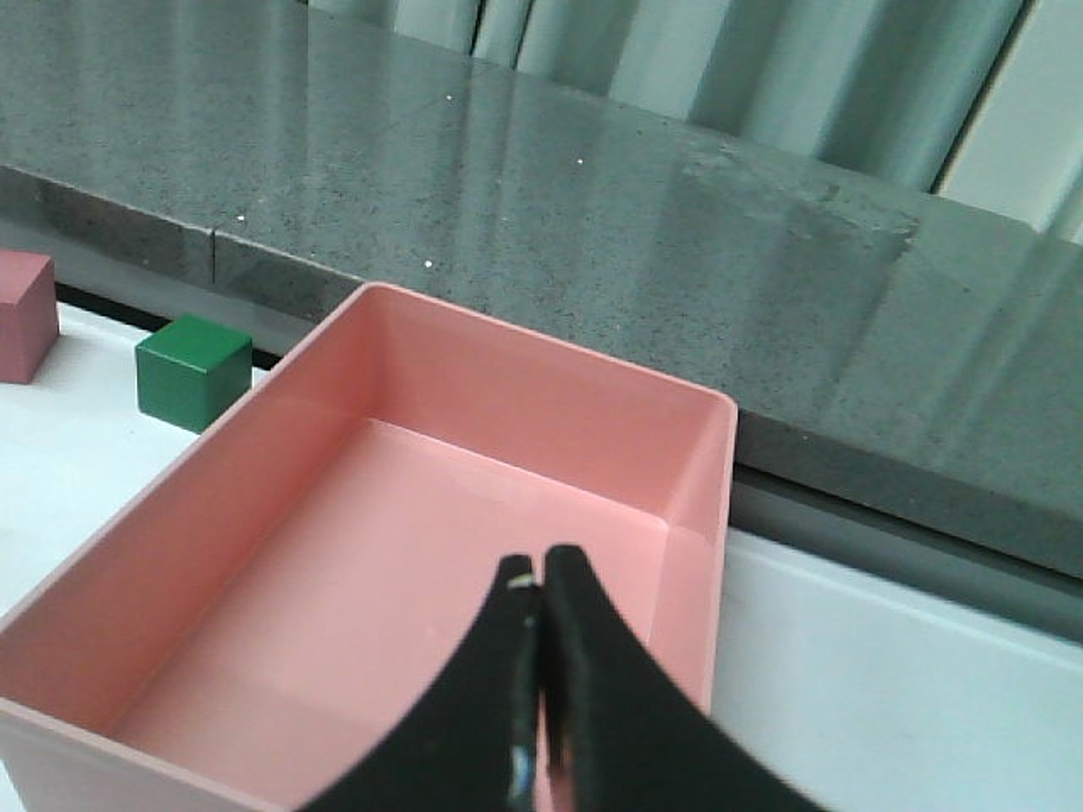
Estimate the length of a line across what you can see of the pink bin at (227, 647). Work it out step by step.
Real span ~ 26.6 cm
Opposite edges: (83, 548), (721, 548)
Span in pixels = 721 - 83 = 638 px
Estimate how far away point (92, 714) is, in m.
0.331
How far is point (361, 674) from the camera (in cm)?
39.5
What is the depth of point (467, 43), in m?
1.094
